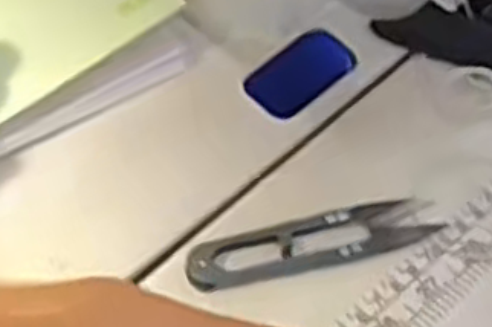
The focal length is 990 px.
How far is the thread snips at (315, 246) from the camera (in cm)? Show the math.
Endpoints: (189, 284), (443, 222)
Physical size ~ 10.2 cm
Size in pixels = sqrt((443 - 189)**2 + (284 - 222)**2) = 261 px
Distance = focal length * physical size / size in pixels = 990 * 10.2 / 261 = 38.7 cm
